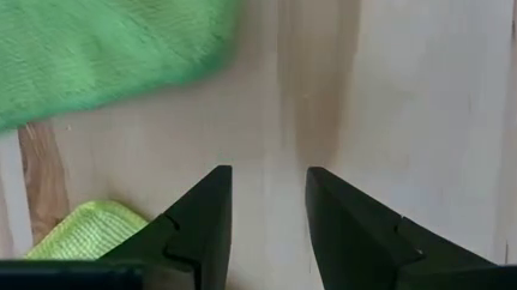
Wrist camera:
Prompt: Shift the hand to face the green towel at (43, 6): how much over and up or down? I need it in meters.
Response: 0.076 left, 0.047 up

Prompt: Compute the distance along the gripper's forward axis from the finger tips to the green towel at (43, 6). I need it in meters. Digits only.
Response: 0.037

